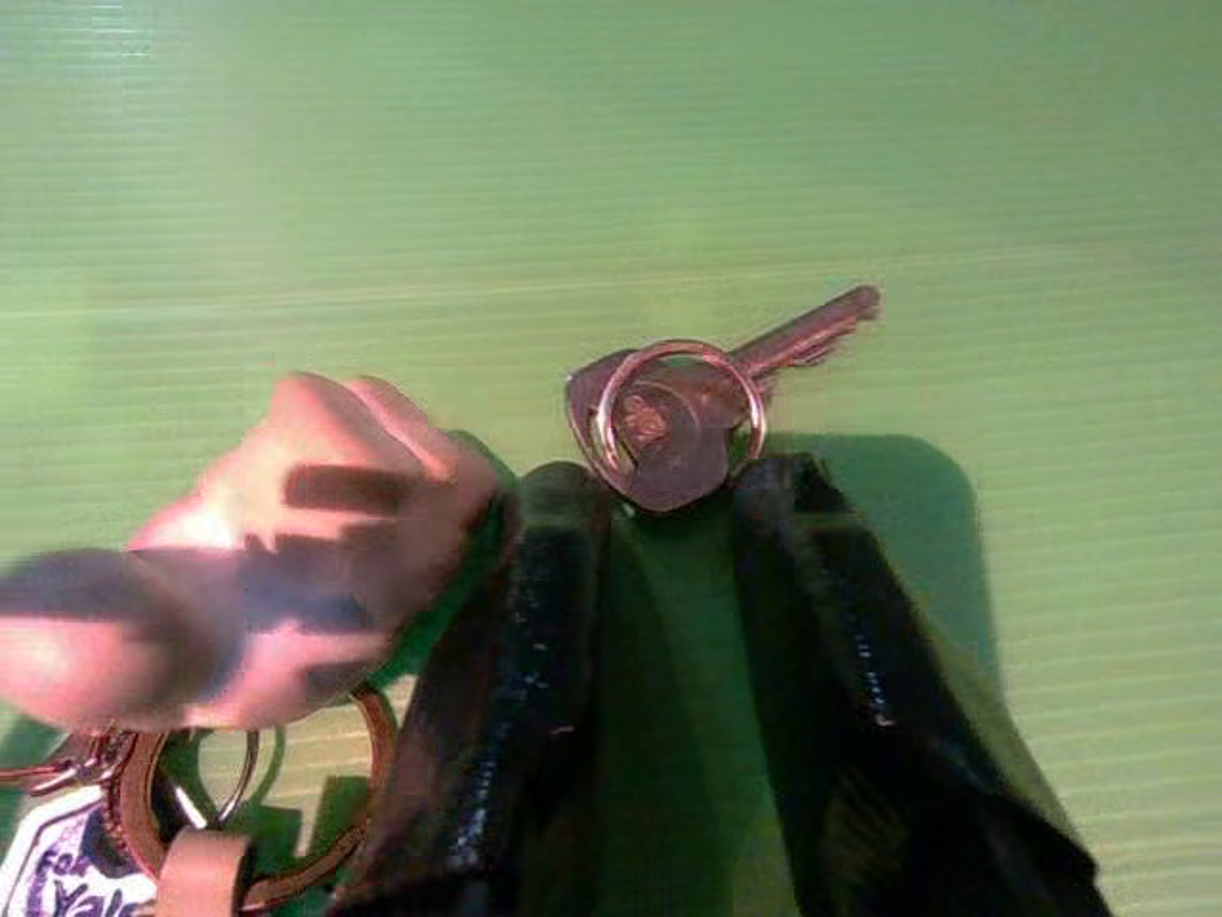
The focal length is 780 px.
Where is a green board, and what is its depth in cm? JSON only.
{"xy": [571, 153], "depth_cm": 13.0}
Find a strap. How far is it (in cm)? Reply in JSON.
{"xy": [193, 860], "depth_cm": 8.3}
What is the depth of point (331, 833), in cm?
8.9
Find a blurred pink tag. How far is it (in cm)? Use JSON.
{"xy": [268, 556], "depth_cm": 8.0}
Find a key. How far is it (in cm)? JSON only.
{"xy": [669, 411], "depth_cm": 10.3}
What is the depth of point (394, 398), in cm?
9.4
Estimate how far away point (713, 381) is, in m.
0.10
